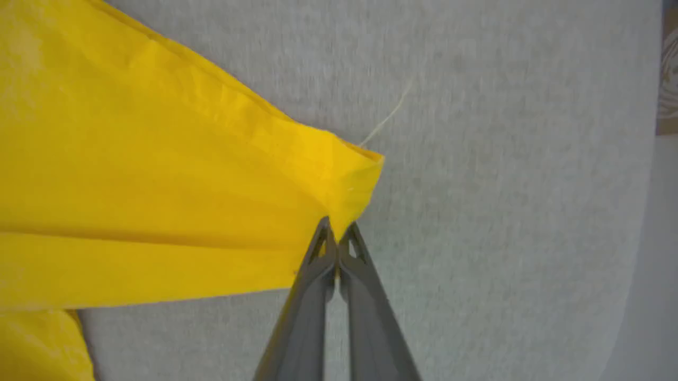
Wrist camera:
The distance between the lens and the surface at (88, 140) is 124mm.
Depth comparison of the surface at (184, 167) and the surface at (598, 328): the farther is the surface at (598, 328).
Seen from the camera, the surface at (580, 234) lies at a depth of 149mm.
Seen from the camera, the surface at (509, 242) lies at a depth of 145mm.
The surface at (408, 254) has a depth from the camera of 140mm.
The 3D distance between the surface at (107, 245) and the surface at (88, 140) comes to 54mm.
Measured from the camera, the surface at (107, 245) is 131mm away.
